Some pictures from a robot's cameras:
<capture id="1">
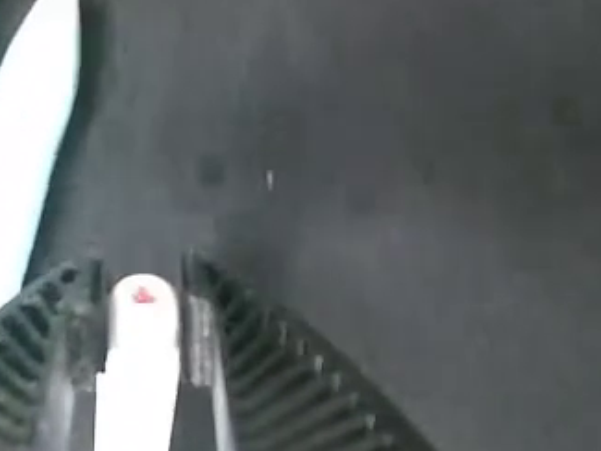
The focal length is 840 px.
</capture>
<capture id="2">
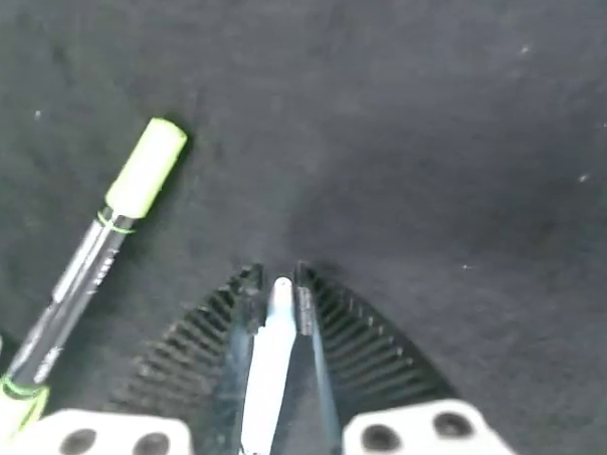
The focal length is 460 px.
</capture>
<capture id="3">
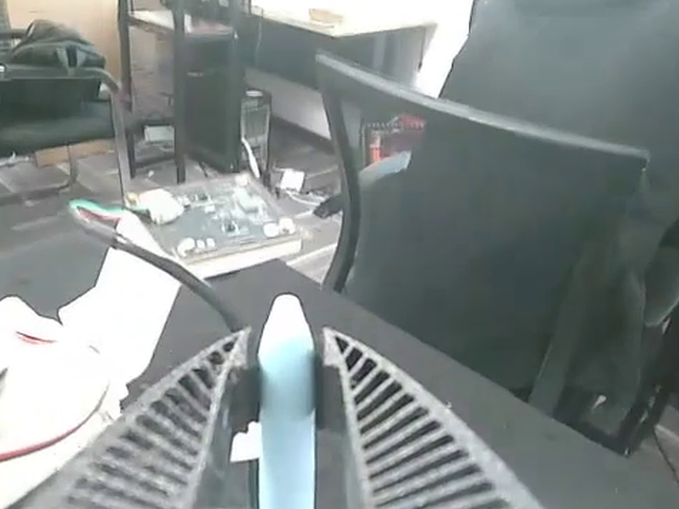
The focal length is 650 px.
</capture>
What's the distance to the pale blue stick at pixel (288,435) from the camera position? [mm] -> I'd estimate 130 millimetres.
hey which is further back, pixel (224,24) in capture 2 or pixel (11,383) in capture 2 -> Pixel (11,383) in capture 2 is the more distant one.
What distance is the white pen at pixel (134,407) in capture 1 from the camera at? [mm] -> Roughly 127 millimetres.
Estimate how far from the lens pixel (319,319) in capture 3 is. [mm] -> Its depth is about 621 millimetres.
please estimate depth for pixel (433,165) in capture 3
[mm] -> 778 millimetres.
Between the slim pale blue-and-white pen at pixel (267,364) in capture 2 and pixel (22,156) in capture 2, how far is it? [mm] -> About 90 millimetres, straight-line.
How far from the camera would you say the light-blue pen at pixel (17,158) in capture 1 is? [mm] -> Around 128 millimetres.
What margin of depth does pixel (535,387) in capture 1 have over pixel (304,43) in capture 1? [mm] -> About 41 millimetres further away.
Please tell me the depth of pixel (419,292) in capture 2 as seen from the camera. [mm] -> Maybe 141 millimetres.
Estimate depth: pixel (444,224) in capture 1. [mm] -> Roughly 147 millimetres.
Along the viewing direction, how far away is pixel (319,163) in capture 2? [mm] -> It's about 122 millimetres away.
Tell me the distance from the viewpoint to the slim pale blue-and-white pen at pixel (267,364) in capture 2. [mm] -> 134 millimetres from the camera.
